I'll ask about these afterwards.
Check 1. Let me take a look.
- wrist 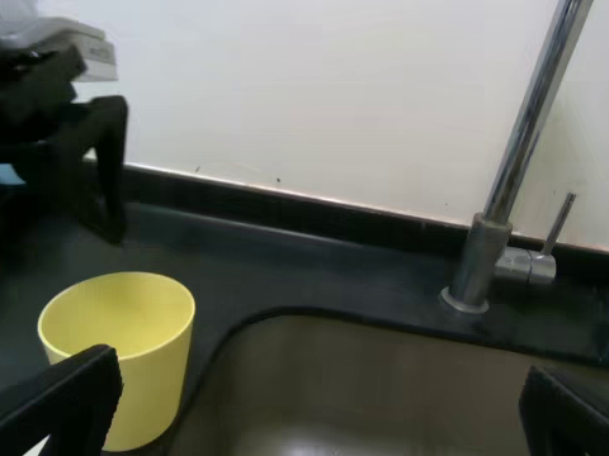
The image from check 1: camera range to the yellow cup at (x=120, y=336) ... 267 millimetres
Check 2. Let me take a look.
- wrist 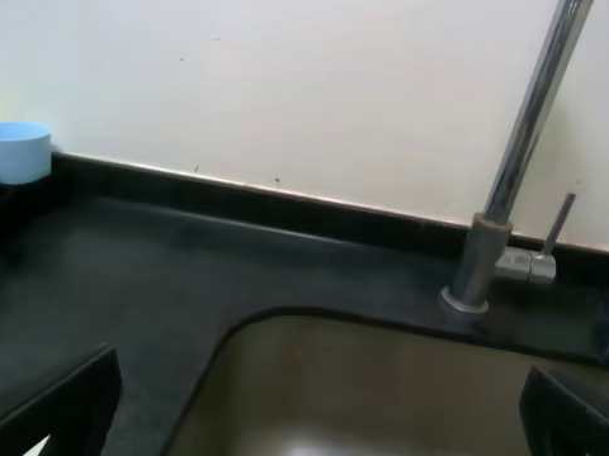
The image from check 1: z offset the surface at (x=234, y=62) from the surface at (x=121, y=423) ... 221 millimetres
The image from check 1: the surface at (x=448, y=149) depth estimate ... 450 millimetres
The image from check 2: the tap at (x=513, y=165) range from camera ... 352 millimetres
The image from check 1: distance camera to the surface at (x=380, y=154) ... 462 millimetres
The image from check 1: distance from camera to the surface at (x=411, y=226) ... 474 millimetres
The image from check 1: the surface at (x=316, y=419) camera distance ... 319 millimetres
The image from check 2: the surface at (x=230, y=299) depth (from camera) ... 371 millimetres
